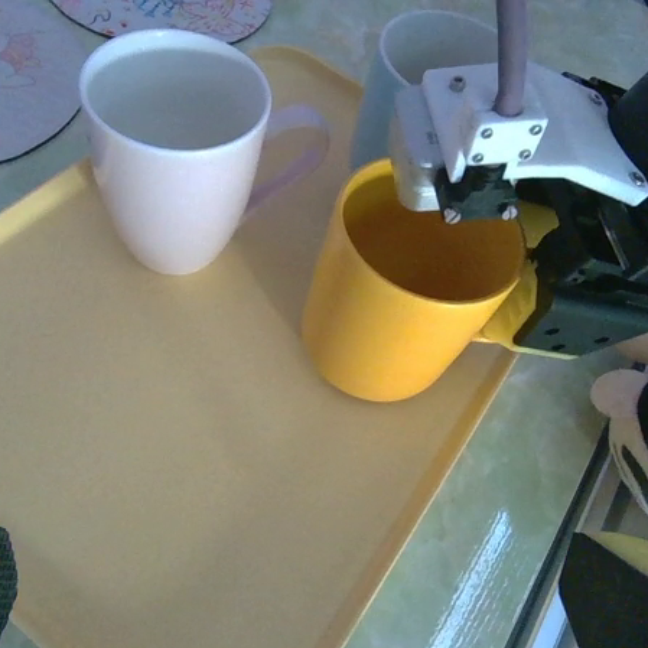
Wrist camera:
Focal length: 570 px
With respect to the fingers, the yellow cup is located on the right.
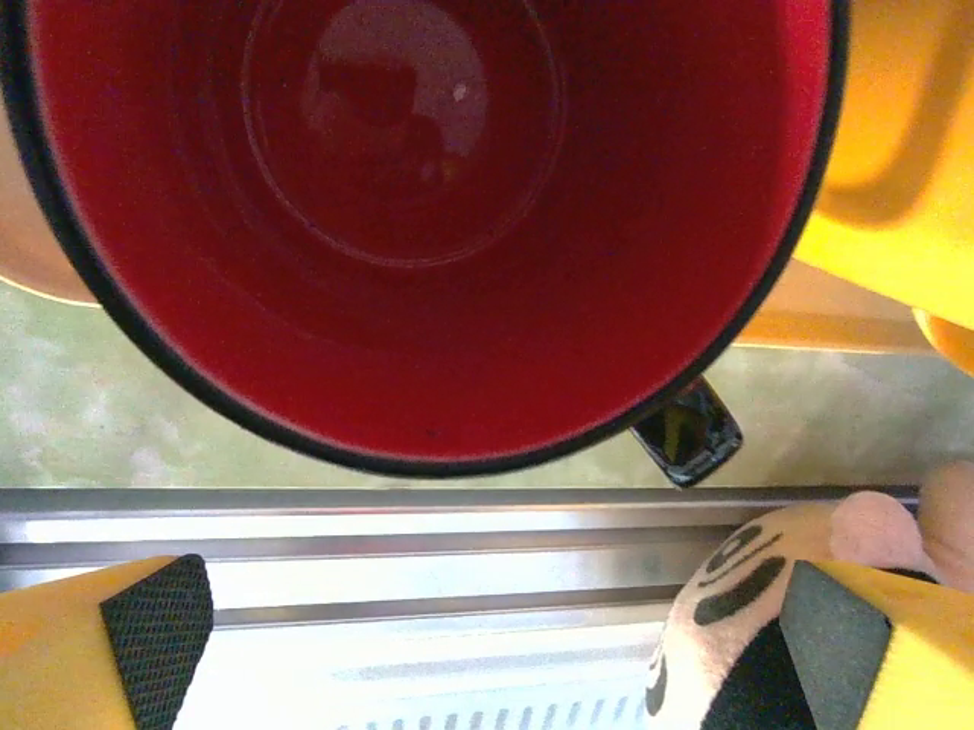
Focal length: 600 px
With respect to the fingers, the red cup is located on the left.
